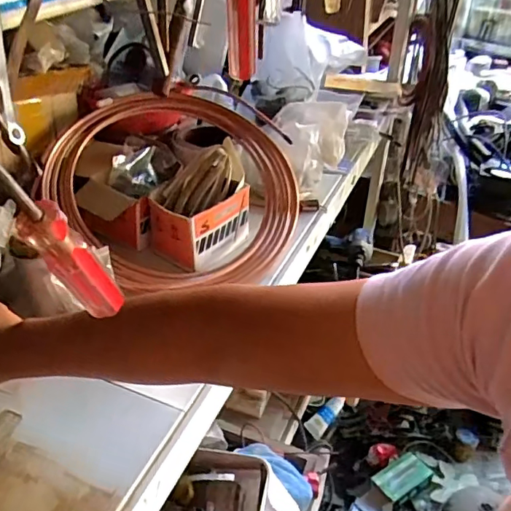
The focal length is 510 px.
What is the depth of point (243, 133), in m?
0.69
